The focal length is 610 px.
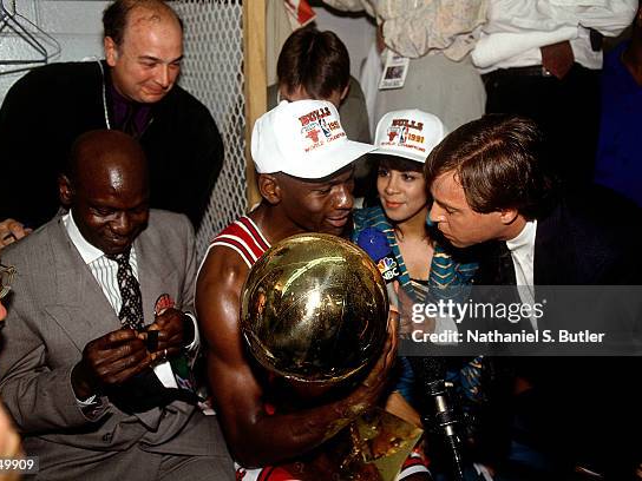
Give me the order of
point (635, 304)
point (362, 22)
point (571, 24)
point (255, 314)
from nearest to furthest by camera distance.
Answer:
1. point (255, 314)
2. point (635, 304)
3. point (571, 24)
4. point (362, 22)

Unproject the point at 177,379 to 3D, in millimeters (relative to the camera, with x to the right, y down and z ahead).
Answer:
(-580, 561, 2461)

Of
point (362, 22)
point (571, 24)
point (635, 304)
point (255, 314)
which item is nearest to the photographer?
point (255, 314)

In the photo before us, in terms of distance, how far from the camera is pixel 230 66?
335 centimetres

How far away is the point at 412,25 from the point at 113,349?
8.01ft

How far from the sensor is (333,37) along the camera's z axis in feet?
11.1

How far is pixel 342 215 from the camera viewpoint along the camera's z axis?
98.6 inches

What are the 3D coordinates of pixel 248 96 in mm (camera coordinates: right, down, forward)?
(-347, -691, 2902)

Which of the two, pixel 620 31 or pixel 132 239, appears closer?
pixel 132 239

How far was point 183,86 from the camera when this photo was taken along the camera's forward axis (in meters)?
4.15

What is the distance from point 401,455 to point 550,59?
7.54 ft

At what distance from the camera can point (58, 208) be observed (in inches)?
125

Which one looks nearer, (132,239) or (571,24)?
(132,239)

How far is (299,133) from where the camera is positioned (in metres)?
2.39

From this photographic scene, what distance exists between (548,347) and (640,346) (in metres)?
0.35

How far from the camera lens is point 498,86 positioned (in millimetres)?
3414

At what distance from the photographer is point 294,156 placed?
2.39 m

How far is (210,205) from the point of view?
154 inches

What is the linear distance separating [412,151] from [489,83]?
1.05 m

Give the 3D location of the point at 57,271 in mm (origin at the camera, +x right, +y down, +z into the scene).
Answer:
(-1000, 119, 2317)

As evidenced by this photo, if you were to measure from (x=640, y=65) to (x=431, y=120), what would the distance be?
1.73 metres

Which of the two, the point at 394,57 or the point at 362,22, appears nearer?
the point at 394,57

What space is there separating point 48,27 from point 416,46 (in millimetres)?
2261
